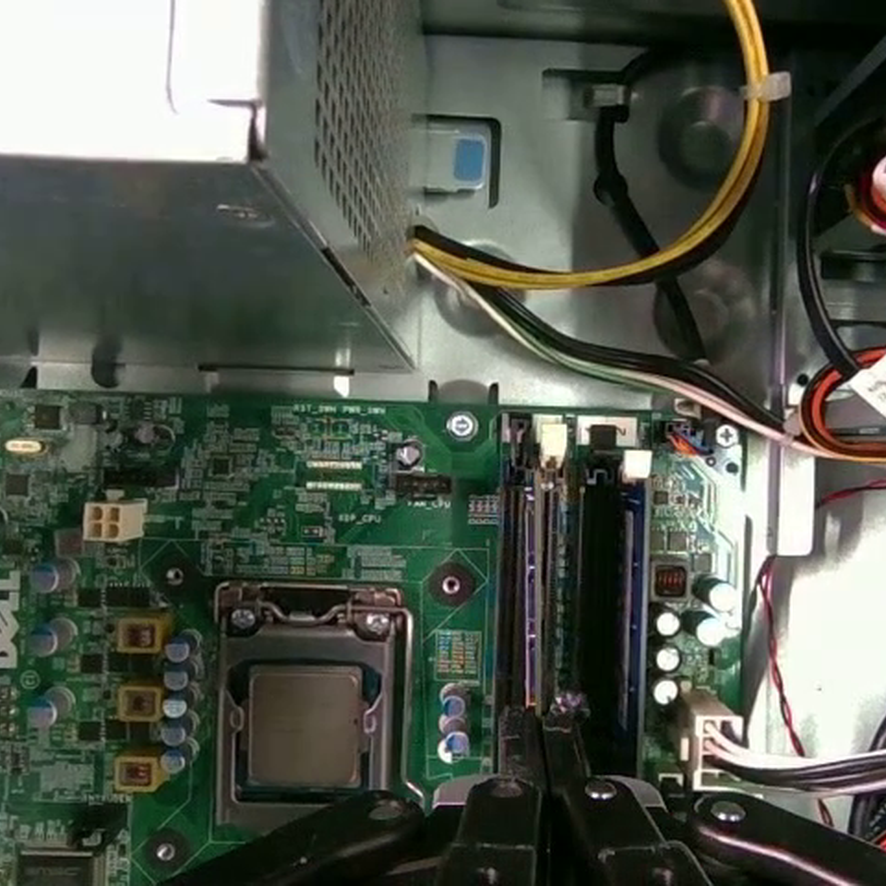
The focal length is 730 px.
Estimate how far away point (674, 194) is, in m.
0.21
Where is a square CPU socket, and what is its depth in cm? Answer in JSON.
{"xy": [298, 722], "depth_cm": 19.3}
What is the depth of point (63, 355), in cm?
19.0
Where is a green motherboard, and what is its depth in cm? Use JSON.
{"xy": [185, 480], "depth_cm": 20.0}
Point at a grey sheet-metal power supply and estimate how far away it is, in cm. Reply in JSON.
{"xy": [130, 222], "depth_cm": 7.5}
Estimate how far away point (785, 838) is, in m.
0.09
